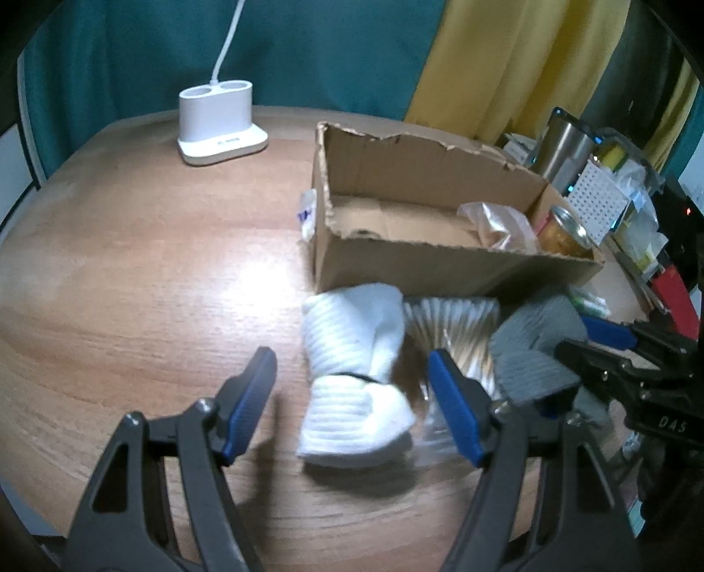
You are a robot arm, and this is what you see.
Which is closest to the camera between the surface at 210,186 and the surface at 151,350?

The surface at 151,350.

Which is closest to the camera between the surface at 227,115 and the surface at 261,333?

The surface at 261,333.

Which is closest to the camera between the surface at 536,475 and the surface at 253,115?

The surface at 536,475.

What's the camera's distance to the surface at 354,474, in cm? A rough figure will do.

11 cm.

Any idea how far the surface at 261,333 is from the surface at 210,186, in cm? A rough figure will do.

16 cm.

Tell me the distance between the surface at 253,115 and the surface at 151,350. [cm] A rough figure will do.

38 cm.

